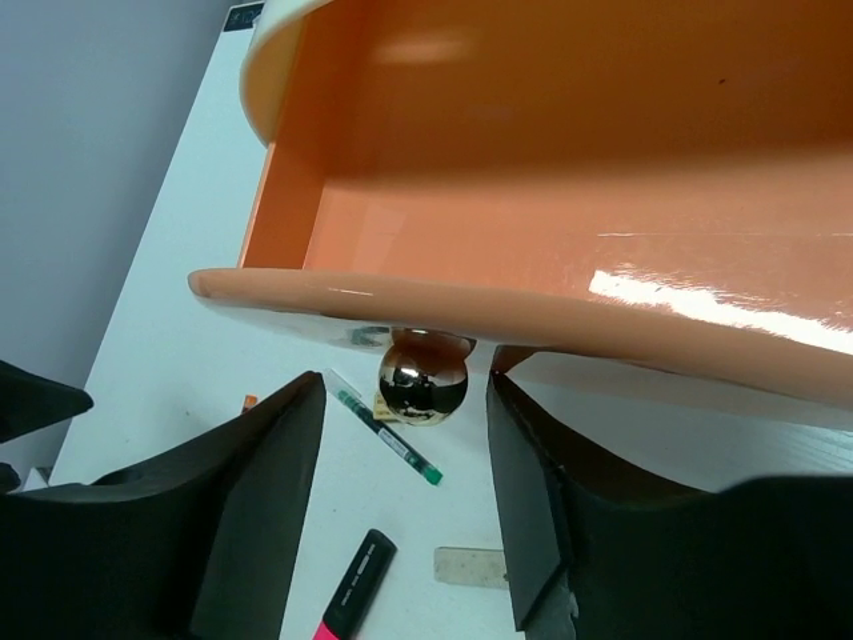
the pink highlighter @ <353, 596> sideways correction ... left 4.5 centimetres
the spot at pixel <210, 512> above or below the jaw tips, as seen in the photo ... below
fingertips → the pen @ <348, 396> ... 27.8 centimetres
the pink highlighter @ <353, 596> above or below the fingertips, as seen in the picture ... below
